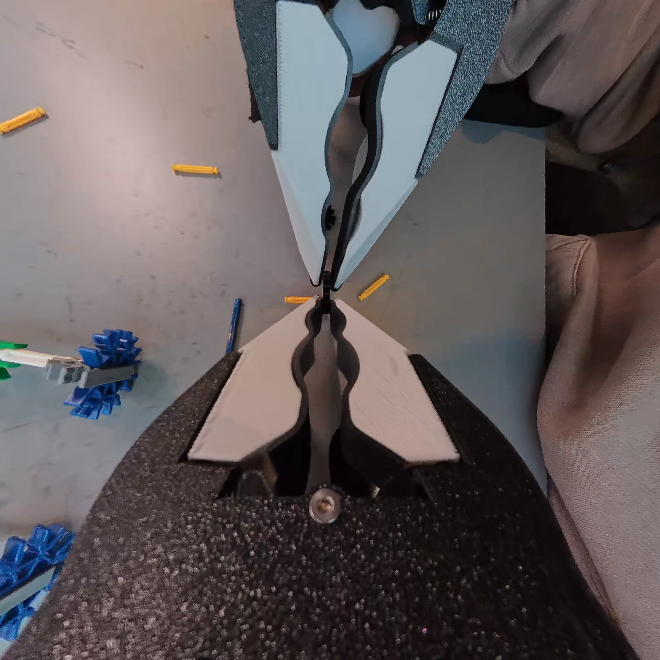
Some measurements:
Which is more close to camera, the point at column 165, row 423 or the grey table at column 107, row 232?
Answer: The point at column 165, row 423 is nearer the lens.
Figure out whether the point at column 573, row 440 or the point at column 464, row 631 is nearer the camera.
Answer: the point at column 464, row 631
Where along the depth axis is the point at column 612, row 433, counting from the camera?
Answer: It's roughly 5.3 in from the lens.
Is the point at column 622, row 162 at less than 20 in from the camera?
Answer: Yes.
